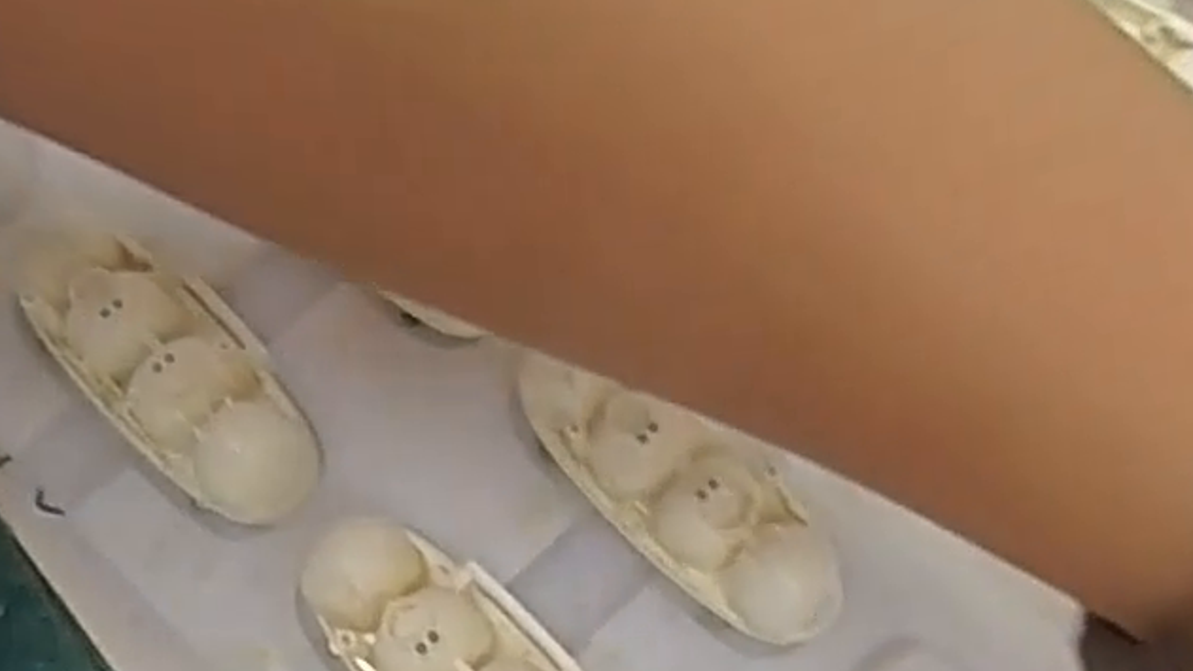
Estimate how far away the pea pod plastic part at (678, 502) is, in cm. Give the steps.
Edge pixels: (526, 356), (818, 635)
Real size ≈ 6.4 cm
Apparent size = √((818 - 526)² + (635 - 356)²) = 404 px
Focal length ≈ 1250 px
Distance = focal length × real size / apparent size = 1250 × 6.4 / 404 = 19.8 cm
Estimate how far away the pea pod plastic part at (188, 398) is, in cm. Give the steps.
Edge pixels: (45, 237), (298, 514)
Real size ≈ 6.1 cm
Apparent size = √((298 - 45)² + (514 - 237)²) = 375 px
Distance = focal length × real size / apparent size = 1250 × 6.1 / 375 = 20.3 cm
